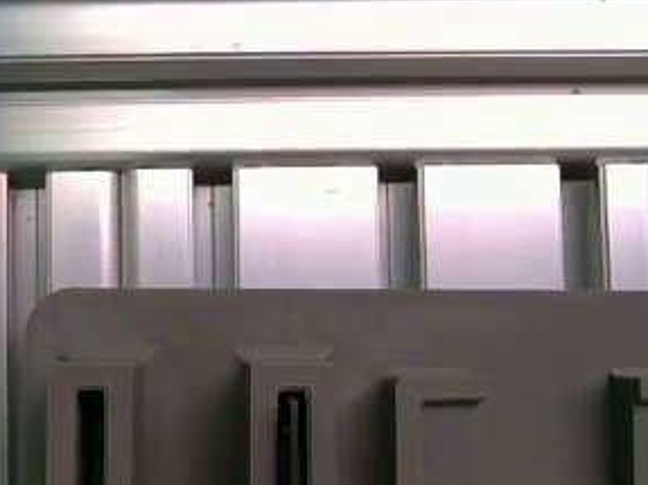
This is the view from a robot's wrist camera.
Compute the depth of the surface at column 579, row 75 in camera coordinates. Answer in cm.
~20.4 centimetres.
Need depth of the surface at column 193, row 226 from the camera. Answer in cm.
~18.9 centimetres.
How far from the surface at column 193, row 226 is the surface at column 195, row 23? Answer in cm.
~4.3 centimetres.
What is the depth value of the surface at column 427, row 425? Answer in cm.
~17.5 centimetres.
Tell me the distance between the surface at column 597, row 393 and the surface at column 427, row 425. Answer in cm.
~3.9 centimetres.
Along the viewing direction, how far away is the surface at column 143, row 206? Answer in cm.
~18.8 centimetres.
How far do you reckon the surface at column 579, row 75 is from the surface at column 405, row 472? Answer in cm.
~9.5 centimetres.
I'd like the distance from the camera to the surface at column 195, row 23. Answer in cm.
~19.2 centimetres.
